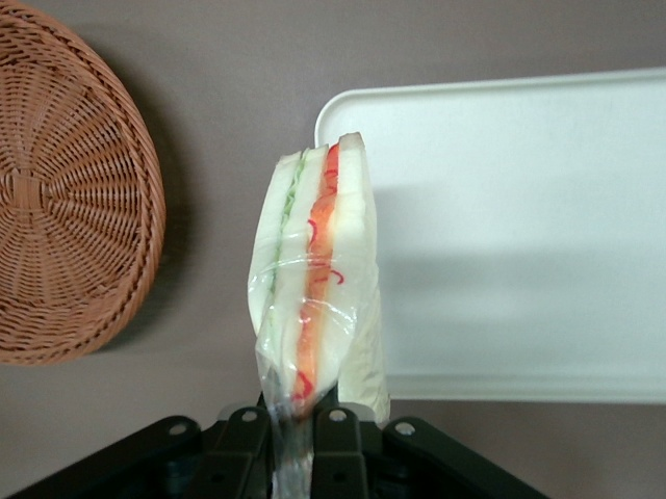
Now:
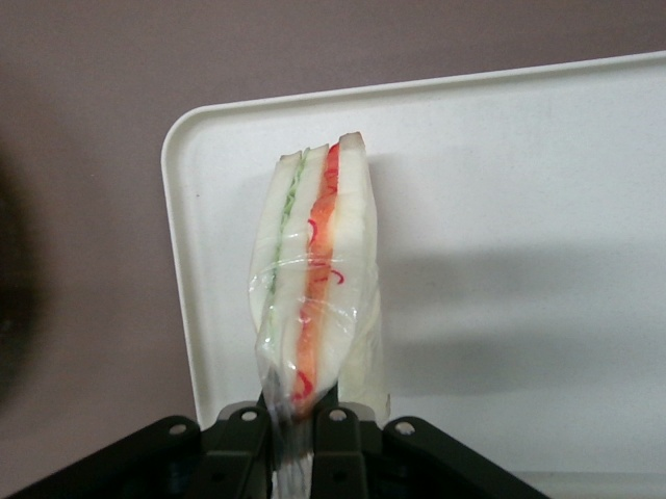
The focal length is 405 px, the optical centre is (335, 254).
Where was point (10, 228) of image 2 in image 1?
[174, 180]
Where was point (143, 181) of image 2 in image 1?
[290, 146]
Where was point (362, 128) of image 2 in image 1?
[470, 113]
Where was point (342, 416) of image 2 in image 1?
on the gripper
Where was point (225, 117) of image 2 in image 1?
[363, 99]
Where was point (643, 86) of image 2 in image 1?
out of view
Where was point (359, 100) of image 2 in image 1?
[469, 91]
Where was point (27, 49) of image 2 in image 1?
[203, 37]
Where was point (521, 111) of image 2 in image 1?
[590, 106]
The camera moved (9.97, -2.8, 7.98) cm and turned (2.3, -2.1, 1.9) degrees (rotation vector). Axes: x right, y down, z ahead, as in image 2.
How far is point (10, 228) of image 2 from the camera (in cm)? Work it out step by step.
In image 1: (174, 180)
Lens distortion: small
Corrected for the turn = (174, 180) rotated by (-2.3, 2.1, -1.9) degrees = (190, 203)
Parallax in x = 190 - 10 = 180 px
Pixels from centre = 190 - 335 = -145 px
Depth = (focal length * move right - pixels from centre * move ahead) / parallax = (405 * 9.97 - (-145) * 7.98) / 180 = (4037.85 - (-1157.1)) / 180 = 5194.95 / 180 = 28.9 cm
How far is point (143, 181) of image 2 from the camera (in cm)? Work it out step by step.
In image 1: (290, 146)
Lens distortion: small
Corrected for the turn = (290, 146) rotated by (-2.3, 2.1, -1.9) degrees = (302, 165)
Parallax in x = 302 - 143 = 159 px
Pixels from centre = 302 - 335 = -33 px
Depth = (focal length * move right - pixels from centre * move ahead) / parallax = (405 * 9.97 - (-33) * 7.98) / 159 = (4037.85 - (-263.34)) / 159 = 4301.19 / 159 = 27.1 cm
